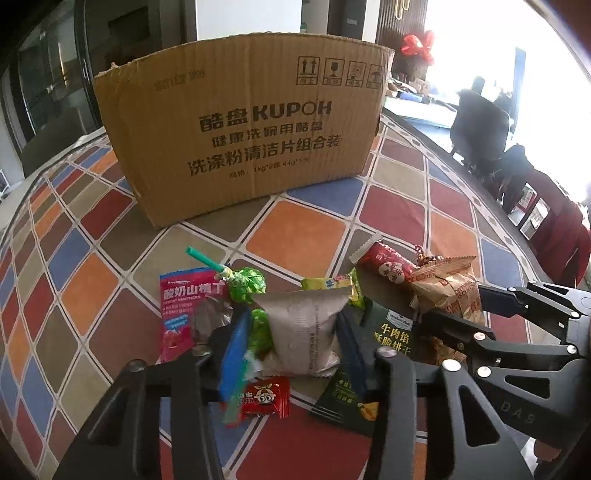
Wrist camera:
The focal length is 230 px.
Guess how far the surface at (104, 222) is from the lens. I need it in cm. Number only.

19.5

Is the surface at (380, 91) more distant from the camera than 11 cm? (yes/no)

yes

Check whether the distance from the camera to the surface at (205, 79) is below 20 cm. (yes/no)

yes

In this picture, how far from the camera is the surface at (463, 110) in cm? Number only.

83.0

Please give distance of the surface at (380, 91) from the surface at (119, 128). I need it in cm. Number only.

20.6

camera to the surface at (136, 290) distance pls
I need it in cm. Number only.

15.3

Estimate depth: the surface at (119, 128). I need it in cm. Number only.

9.9

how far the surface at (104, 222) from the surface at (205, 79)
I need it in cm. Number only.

20.2

